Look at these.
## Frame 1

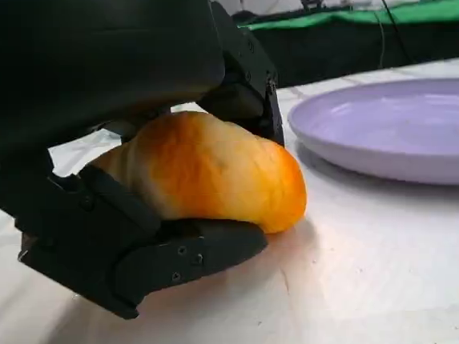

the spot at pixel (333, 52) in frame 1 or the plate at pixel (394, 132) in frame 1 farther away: The spot at pixel (333, 52) in frame 1.
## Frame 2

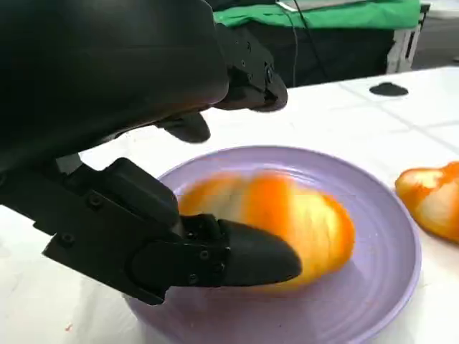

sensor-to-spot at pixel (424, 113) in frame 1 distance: 27.1 cm.
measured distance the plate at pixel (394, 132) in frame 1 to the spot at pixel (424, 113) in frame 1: 4.8 cm.
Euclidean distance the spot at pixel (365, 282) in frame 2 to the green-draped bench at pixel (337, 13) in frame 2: 73.9 cm.
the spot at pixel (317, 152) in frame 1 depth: 21.5 cm.
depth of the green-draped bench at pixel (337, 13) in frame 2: 71.1 cm.
